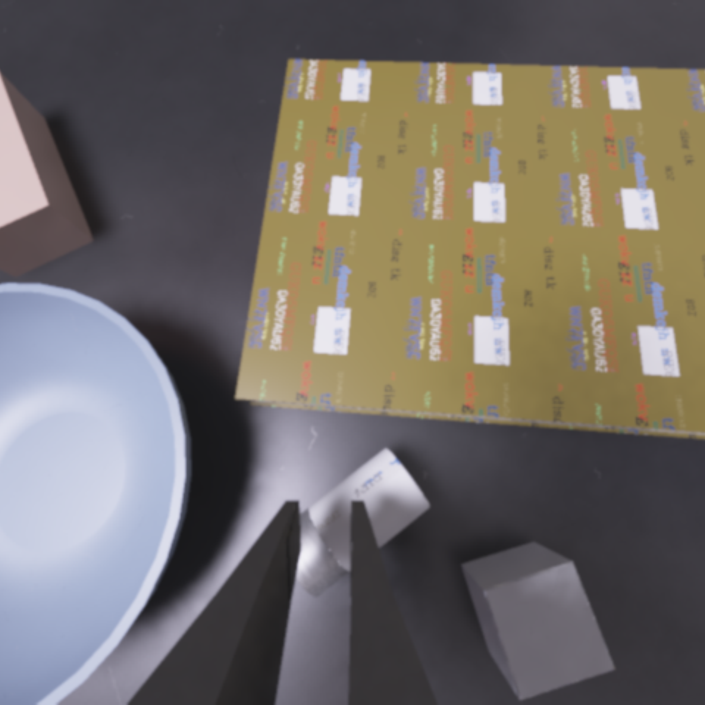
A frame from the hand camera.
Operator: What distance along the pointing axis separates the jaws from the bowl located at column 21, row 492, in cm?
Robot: around 3.7 cm
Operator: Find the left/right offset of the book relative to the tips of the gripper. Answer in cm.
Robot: 8.7 cm right
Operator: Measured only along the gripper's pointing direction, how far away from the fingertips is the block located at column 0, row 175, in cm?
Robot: around 7.5 cm
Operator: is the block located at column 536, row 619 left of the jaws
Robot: no
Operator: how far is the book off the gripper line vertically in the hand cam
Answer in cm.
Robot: 8.5 cm up
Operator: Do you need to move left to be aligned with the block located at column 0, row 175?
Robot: yes
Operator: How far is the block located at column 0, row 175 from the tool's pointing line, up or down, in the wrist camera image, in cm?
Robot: 11.7 cm up
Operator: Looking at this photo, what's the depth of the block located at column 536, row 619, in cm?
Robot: around 11.6 cm
